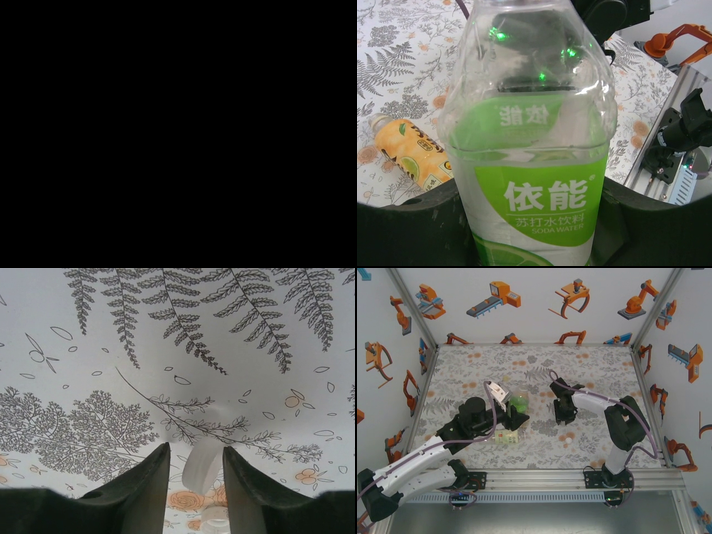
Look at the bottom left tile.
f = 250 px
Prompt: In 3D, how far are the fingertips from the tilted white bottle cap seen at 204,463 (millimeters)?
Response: roughly 9 mm

